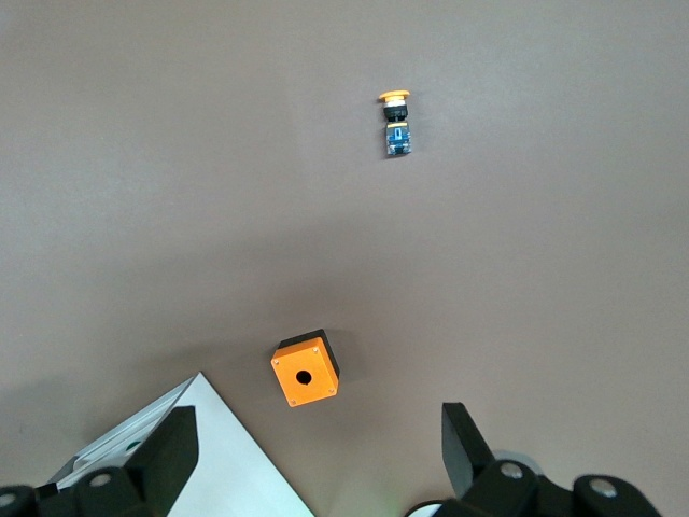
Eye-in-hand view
What distance is the spot at pixel [521, 154] from the camera at? Tell me briefly.
0.549 m, roughly.
The spot at pixel [239, 170] from the spot at pixel [295, 226], distance? Tell me briefly.
Around 0.110 m, point to point.
Of the two, the spot at pixel [518, 128] and the spot at pixel [427, 424], which one is farther back? Tell me briefly.
Probably the spot at pixel [427, 424].
The spot at pixel [239, 170] is less than 1 m from camera, true? (yes/no)
Yes
The spot at pixel [427, 424] and the spot at pixel [196, 245]: distance? Tell me briefly.
Around 0.451 m.
